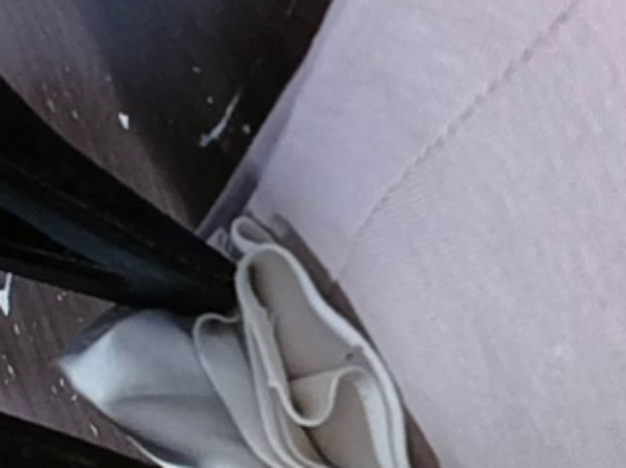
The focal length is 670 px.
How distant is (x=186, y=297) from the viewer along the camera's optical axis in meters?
0.10

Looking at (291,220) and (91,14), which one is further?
(91,14)

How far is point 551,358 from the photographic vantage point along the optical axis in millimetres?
68

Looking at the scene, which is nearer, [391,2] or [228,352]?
[391,2]

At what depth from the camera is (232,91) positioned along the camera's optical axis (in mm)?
102

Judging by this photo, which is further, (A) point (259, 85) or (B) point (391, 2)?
(A) point (259, 85)

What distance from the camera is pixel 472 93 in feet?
0.23

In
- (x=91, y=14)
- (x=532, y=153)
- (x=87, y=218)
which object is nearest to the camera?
(x=532, y=153)

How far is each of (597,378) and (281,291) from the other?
0.152 ft

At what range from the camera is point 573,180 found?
64mm

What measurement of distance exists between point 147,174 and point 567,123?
3.36 inches

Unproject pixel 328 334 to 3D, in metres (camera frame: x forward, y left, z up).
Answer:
(0.092, -0.002, -0.014)

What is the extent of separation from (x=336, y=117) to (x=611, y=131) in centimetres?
3.7

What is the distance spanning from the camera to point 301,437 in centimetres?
9.2

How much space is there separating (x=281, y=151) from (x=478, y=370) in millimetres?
41

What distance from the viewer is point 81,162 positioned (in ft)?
0.29

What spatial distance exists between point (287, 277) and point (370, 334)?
0.01 meters

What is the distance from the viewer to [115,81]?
131mm

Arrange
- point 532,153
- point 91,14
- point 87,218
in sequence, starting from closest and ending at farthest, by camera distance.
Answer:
point 532,153, point 87,218, point 91,14

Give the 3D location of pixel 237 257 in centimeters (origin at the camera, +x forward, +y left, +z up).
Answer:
(10.2, 1.1, -0.4)

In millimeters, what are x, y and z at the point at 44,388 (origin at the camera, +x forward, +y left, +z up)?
(206, 87, -53)

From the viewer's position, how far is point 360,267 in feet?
0.29

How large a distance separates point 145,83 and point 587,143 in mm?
86
